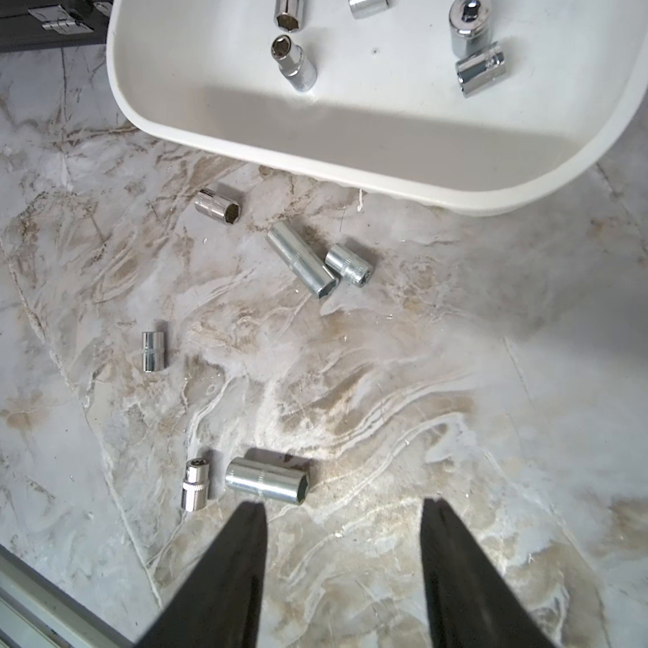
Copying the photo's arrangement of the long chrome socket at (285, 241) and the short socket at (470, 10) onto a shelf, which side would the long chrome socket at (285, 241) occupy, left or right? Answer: left
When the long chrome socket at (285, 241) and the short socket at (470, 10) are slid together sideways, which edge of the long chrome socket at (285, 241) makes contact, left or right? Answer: right
